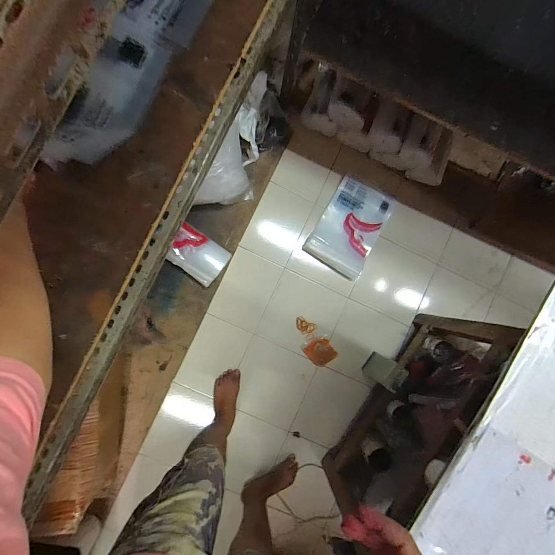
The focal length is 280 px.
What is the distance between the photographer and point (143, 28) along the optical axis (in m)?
0.457

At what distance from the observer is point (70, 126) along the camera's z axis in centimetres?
42.6

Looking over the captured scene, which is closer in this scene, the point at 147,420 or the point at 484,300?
the point at 147,420

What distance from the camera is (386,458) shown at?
96.5cm

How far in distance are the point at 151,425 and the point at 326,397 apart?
72.4 cm

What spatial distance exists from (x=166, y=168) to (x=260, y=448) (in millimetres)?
1152

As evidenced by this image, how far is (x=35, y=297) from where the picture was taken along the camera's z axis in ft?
1.026

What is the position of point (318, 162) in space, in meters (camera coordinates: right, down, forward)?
(0.180, -0.502, 1.235)

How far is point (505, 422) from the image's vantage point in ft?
1.230

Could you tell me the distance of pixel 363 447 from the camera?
1030 millimetres

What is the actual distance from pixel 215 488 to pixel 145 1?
35.62 inches

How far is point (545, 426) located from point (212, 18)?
0.800 m

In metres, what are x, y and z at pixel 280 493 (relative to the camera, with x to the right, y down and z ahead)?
(0.011, 0.905, 1.187)

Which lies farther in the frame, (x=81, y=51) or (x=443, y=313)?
(x=443, y=313)

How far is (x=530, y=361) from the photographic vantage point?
1.267 ft

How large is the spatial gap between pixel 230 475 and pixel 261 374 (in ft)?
1.325

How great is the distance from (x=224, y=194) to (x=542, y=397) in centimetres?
99.3

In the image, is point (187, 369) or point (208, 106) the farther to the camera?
point (187, 369)

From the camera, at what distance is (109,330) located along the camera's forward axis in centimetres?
47.1

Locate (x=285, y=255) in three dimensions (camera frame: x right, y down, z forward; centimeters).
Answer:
(3.6, -9.3, 122.4)

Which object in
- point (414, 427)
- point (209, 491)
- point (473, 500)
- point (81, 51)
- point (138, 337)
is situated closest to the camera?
point (81, 51)

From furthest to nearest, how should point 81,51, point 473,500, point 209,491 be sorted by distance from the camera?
point 209,491
point 473,500
point 81,51

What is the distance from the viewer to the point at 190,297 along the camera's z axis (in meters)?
1.137
